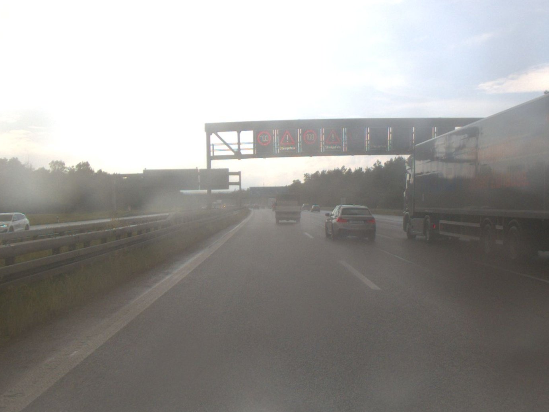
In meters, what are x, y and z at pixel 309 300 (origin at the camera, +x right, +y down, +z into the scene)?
(0.56, 1.42, 10.13)

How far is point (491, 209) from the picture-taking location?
1875 cm

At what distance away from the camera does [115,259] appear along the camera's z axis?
14244 mm

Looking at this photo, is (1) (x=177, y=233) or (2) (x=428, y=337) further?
(1) (x=177, y=233)

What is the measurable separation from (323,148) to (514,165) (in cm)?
3654

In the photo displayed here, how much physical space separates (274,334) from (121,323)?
6.84 ft

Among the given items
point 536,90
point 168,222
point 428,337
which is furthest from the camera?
point 168,222

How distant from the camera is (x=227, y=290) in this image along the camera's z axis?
11.3m

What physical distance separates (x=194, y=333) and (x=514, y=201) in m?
12.1

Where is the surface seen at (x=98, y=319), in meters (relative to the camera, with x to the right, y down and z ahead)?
(-2.28, 1.40, 8.39)

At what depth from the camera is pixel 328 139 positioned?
5332cm

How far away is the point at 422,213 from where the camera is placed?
24413mm

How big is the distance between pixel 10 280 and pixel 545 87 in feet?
34.2

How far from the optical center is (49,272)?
968 cm

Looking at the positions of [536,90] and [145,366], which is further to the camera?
[536,90]

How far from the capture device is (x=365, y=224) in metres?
25.5

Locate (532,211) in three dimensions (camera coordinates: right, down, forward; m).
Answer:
(6.40, 0.13, 15.76)

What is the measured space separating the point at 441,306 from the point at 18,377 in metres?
6.17

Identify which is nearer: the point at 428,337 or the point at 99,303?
the point at 428,337

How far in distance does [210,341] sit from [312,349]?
1.16 m

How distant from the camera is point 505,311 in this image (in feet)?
29.9

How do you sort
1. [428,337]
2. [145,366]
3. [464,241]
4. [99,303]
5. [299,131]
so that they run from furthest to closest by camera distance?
1. [299,131]
2. [464,241]
3. [99,303]
4. [428,337]
5. [145,366]

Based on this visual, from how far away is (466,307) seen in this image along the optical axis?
951 cm
